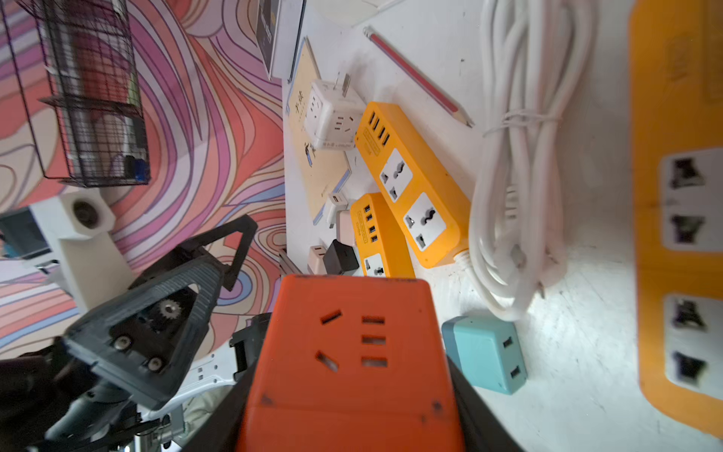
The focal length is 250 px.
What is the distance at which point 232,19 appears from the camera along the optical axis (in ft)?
1.864

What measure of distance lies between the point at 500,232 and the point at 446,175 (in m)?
0.074

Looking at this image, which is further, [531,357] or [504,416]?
[531,357]

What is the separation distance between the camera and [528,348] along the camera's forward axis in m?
0.173

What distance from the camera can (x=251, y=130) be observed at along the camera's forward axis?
2.053 ft

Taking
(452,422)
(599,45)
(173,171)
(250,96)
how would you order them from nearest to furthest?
(452,422) → (599,45) → (173,171) → (250,96)

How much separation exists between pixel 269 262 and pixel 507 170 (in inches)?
25.83

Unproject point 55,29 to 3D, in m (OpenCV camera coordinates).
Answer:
(-0.450, -0.280, 0.384)

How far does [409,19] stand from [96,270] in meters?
0.328

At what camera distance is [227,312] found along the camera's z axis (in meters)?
0.679

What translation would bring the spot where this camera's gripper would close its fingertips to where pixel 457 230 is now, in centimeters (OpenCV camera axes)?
(7.7, -4.8, 8.7)

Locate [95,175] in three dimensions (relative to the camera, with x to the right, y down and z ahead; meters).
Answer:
(-0.437, -0.081, 0.434)

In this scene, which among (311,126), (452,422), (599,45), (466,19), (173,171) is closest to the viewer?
(452,422)

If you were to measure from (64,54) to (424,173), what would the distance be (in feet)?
1.923

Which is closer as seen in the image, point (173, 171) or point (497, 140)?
point (497, 140)

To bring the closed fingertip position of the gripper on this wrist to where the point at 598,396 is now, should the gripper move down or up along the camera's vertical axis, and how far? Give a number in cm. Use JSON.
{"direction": "down", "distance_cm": 3.9}

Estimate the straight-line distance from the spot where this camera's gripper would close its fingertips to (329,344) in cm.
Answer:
1.8

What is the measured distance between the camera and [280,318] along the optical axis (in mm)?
94

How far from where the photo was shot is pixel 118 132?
0.432 metres

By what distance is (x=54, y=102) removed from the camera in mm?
397

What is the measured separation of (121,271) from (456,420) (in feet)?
0.821

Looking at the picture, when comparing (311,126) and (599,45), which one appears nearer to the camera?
(599,45)

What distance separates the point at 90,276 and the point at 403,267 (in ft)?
0.830

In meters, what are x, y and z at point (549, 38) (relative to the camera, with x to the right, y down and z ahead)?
(0.104, -0.091, 0.132)

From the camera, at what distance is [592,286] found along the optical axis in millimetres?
141

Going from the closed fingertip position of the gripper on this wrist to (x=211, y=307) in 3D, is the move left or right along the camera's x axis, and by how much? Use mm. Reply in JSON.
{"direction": "left", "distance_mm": 94}

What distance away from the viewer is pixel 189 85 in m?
0.546
